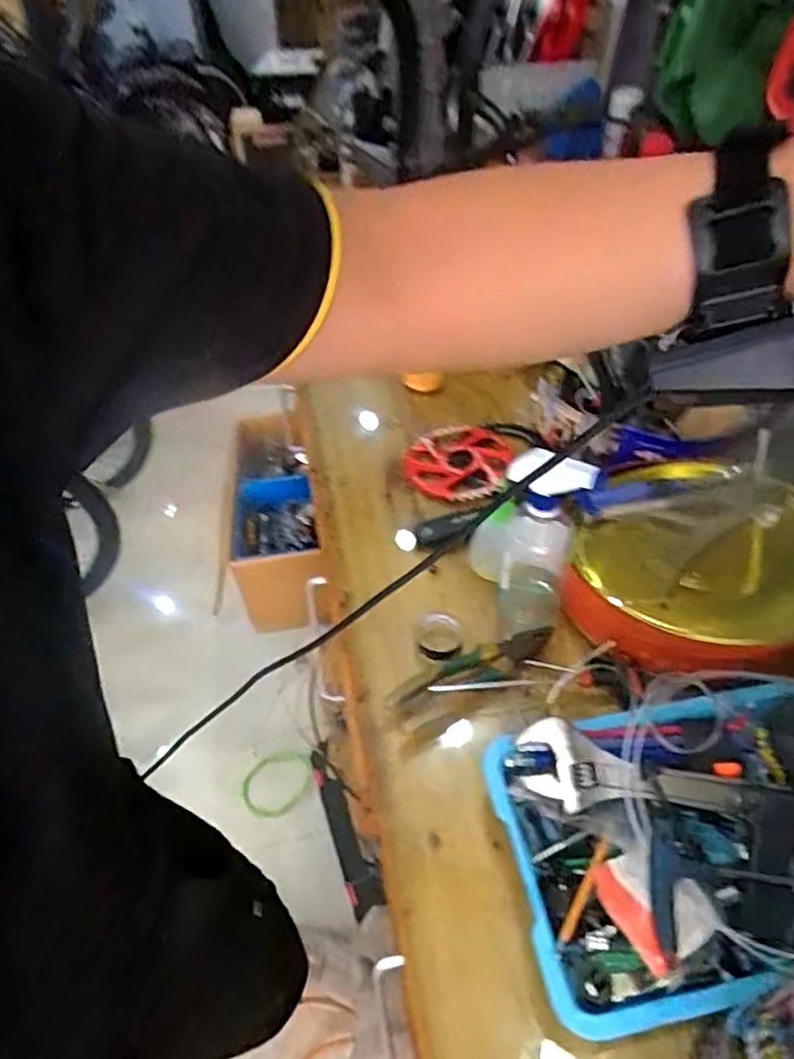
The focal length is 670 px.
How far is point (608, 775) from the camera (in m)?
0.55
